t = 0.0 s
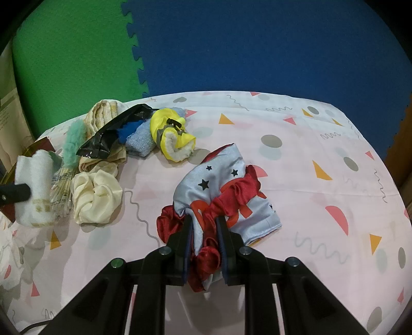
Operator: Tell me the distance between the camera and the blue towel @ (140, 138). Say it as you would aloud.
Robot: One hundred eighty-eight millimetres.
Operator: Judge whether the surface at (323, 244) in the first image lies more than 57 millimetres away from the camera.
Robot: Yes.
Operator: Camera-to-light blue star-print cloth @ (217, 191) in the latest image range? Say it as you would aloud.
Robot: One hundred twenty-five millimetres.
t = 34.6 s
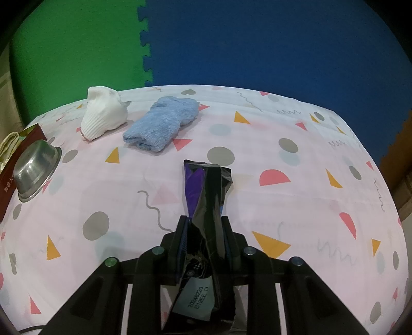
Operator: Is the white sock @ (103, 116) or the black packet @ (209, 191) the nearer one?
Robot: The black packet.
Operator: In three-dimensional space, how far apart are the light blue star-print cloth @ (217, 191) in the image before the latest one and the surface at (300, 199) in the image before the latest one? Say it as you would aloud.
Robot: Eighty-nine millimetres.
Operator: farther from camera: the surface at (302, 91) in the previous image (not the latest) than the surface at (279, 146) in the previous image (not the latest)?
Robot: Yes.
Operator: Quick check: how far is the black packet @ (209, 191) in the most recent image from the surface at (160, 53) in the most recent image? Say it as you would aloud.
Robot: Three hundred sixty-nine millimetres.
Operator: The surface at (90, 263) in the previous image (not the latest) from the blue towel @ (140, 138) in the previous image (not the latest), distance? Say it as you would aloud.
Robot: One hundred fifty-eight millimetres.
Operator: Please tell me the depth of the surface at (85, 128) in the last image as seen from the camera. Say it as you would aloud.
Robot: One hundred eighty-eight millimetres.
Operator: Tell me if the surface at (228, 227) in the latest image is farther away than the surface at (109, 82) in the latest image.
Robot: No.
